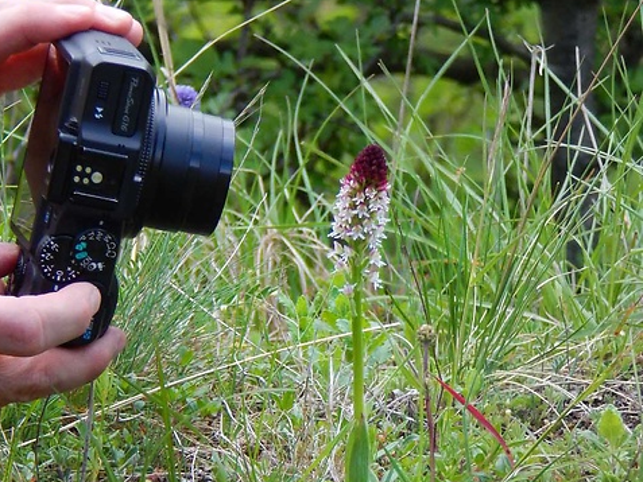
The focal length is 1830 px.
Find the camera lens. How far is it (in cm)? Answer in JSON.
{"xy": [186, 170], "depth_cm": 67.8}
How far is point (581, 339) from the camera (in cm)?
82.2
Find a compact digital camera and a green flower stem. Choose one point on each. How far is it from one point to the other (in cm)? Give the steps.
Compact digital camera: pixel (109, 170), depth ≈ 65.4 cm
Green flower stem: pixel (357, 346), depth ≈ 65.5 cm
Offset across the image ≈ 10.9 cm
Depth offset = 65.5 − 65.4 = 0.1 cm
Distance = √(offset across the image² + depth offset²) = √(10.9² + 0.1²) = 10.9 cm
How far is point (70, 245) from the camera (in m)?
0.658
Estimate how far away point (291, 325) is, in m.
0.859
